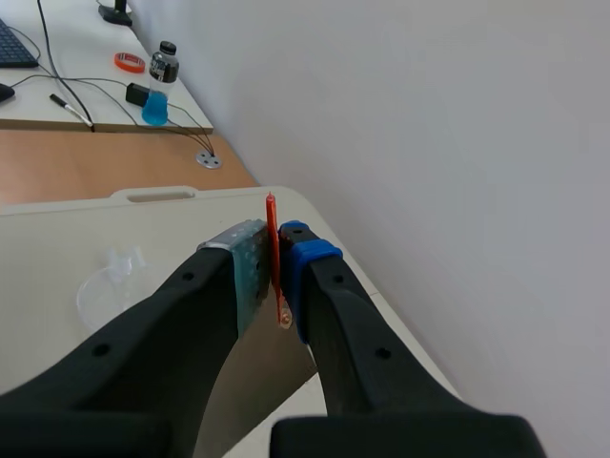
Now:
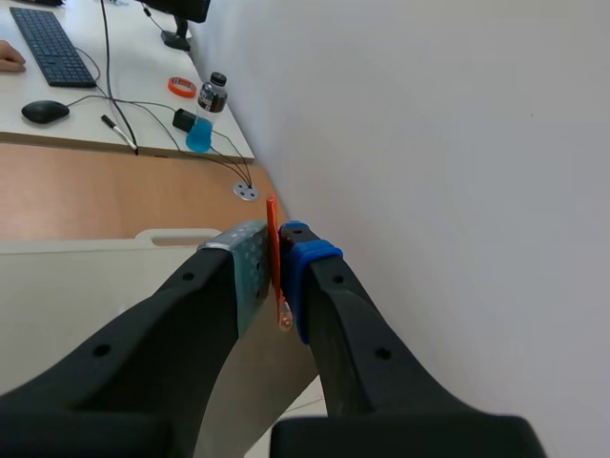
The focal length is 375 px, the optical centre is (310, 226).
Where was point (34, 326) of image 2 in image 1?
[28, 279]
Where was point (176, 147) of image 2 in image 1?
[133, 122]
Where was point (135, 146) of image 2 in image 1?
[91, 123]
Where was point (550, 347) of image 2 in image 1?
[497, 257]
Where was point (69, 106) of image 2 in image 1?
[13, 87]
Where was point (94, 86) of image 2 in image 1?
[37, 65]
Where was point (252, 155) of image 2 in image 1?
[210, 124]
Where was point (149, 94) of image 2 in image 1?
[96, 71]
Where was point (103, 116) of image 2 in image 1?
[52, 95]
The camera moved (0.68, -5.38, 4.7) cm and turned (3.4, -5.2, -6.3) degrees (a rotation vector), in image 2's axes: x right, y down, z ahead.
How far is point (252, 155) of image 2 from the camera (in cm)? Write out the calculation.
Match in image 1: (210, 124)
Lens distortion: small
Corrected for the turn = (210, 124) rotated by (-3.4, 5.2, 6.3) degrees = (257, 141)
Parallax in y = 141 - 155 = -14 px
Pixels from centre = 141 - 226 = -85 px
Depth = (focal length * move down - pixels from centre * move ahead) / parallax = (375 * (-5.38) - (-85) * 4.7) / (-14) = (-2017.5 - (-399.5)) / (-14) = -1618 / (-14) = 115.6 cm
